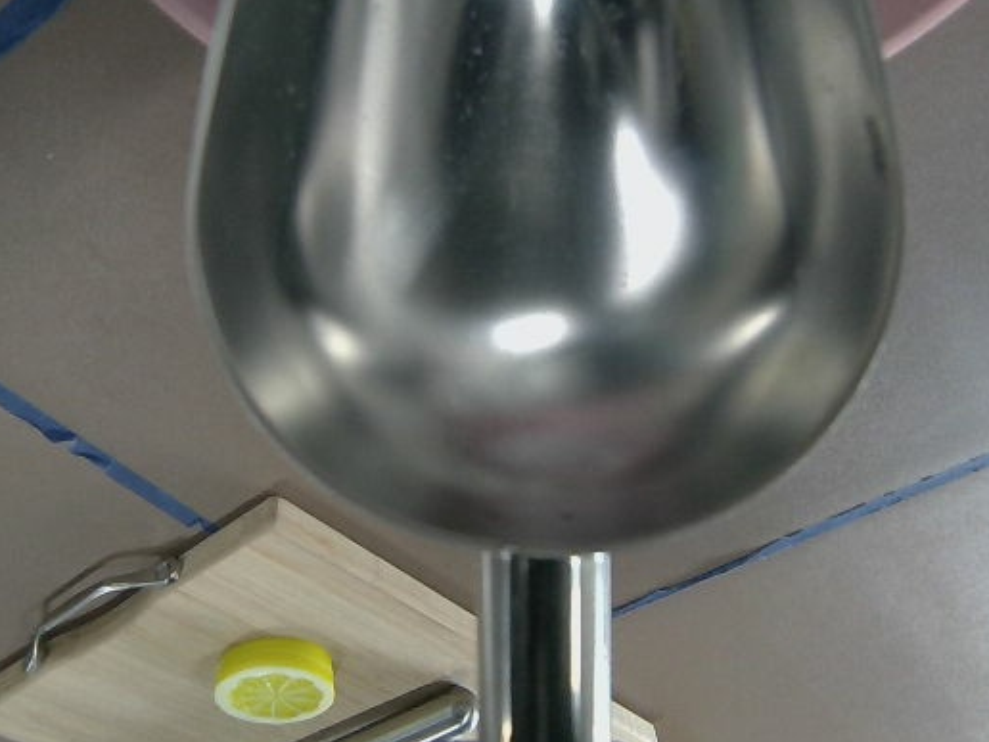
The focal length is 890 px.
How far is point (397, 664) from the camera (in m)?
0.466
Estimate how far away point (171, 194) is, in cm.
29.2
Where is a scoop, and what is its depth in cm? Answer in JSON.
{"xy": [545, 208], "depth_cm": 10.3}
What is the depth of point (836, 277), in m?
0.118
